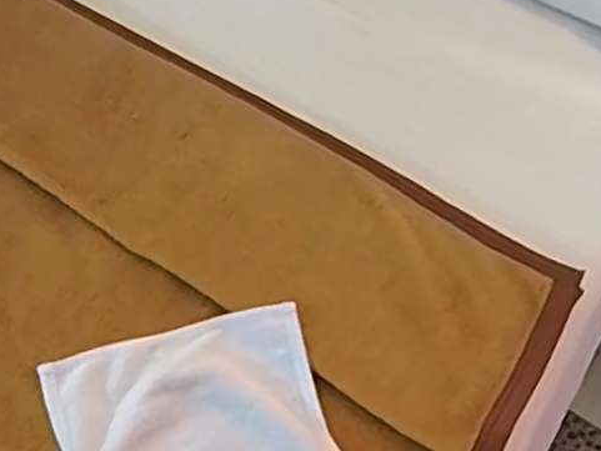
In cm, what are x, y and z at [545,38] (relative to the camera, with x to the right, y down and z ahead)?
(31.1, -24.2, 109.0)

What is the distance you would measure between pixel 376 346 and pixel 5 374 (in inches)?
13.53

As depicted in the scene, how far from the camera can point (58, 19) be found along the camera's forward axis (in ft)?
3.10

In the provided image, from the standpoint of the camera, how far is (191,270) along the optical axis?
74.7cm

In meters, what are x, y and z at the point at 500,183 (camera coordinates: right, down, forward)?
(0.228, -0.048, 0.957)

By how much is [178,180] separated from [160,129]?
3.26 inches

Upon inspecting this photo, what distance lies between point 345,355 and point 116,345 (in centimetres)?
21.2

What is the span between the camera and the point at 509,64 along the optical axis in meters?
1.06

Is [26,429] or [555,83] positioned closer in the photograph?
[26,429]

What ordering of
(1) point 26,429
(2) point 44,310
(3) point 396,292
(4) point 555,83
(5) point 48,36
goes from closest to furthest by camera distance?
(1) point 26,429 → (2) point 44,310 → (3) point 396,292 → (5) point 48,36 → (4) point 555,83

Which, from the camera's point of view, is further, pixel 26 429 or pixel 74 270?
pixel 74 270

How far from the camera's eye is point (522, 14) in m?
1.10

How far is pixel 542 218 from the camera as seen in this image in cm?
92.7

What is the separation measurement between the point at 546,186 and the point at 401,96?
20.4 cm

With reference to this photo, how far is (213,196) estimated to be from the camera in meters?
0.81

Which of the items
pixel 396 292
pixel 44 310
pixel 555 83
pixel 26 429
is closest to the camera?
pixel 26 429

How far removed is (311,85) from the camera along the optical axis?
3.257ft

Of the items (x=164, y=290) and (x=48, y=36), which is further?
(x=48, y=36)

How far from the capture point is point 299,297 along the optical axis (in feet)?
2.46

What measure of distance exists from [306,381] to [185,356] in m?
0.11

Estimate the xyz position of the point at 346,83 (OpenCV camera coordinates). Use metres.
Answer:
(0.054, -0.179, 1.005)

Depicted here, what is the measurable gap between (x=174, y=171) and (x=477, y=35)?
1.599 feet

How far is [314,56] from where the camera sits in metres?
1.01
